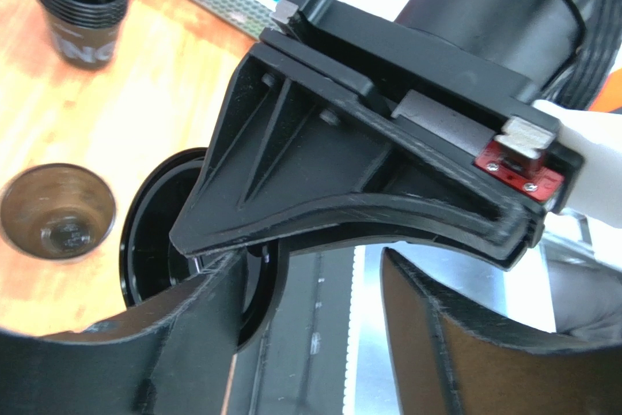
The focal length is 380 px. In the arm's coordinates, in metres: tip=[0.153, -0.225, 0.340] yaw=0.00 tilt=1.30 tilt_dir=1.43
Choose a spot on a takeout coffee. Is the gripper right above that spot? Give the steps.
Takeout coffee: at (54, 212)
Where the gripper would land: (313, 258)
Gap right in the image: about -0.152 m
Gap up in the image: about 0.109 m
Image right, in the arm's axes = (cos(yaw), sin(yaw)) = (cos(0.00), sin(0.00)) = (1.000, 0.000)
Image up, in the arm's axes = (-sin(yaw), cos(yaw)) = (0.000, 1.000)
Move = gap right * image right + gap up * image up = -0.152 * (1.000, 0.000) + 0.109 * (0.000, 1.000) = (-0.152, 0.109) m
New position = tip + move = (0.153, -0.225) + (-0.152, 0.109) = (0.001, -0.116) m
Length of the move = sqrt((-0.152)^2 + 0.109^2) = 0.187 m
Lined up (within 0.02 m)? 0.187 >= 0.02, so no
